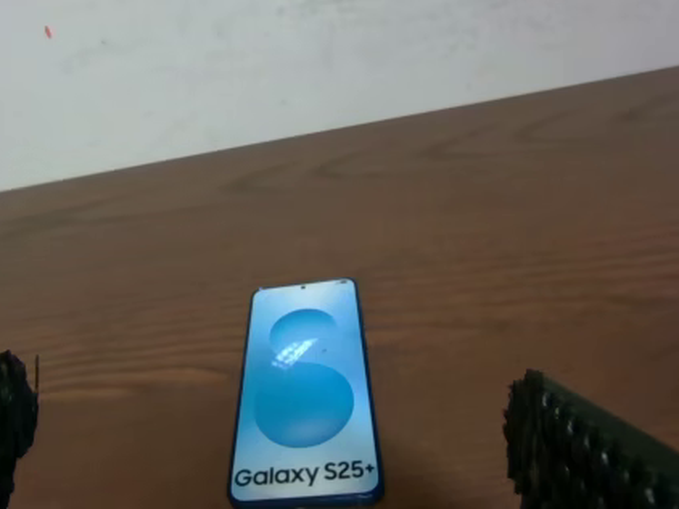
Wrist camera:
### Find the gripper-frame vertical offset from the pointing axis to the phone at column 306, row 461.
down: 5.7 in

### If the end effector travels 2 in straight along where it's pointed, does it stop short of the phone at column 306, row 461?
yes

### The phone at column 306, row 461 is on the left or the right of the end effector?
right

